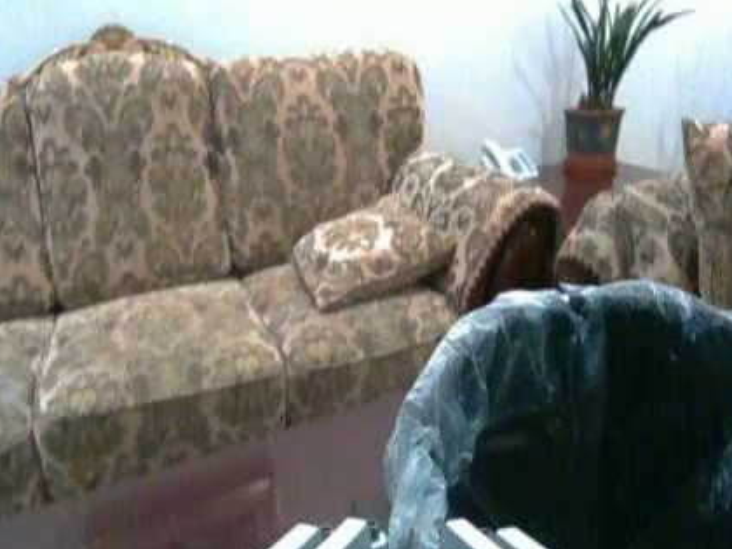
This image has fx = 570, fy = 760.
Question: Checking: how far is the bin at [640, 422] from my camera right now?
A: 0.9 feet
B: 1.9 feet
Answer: A

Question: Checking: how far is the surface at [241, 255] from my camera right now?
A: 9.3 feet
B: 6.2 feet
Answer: B

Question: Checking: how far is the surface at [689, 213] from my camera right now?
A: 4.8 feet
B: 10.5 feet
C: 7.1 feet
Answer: A

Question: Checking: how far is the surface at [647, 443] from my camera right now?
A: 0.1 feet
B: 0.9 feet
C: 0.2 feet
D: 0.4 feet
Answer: B

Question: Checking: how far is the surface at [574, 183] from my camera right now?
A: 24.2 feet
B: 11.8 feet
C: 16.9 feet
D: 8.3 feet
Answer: D

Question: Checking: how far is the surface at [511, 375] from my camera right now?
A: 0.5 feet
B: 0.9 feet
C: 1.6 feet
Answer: B

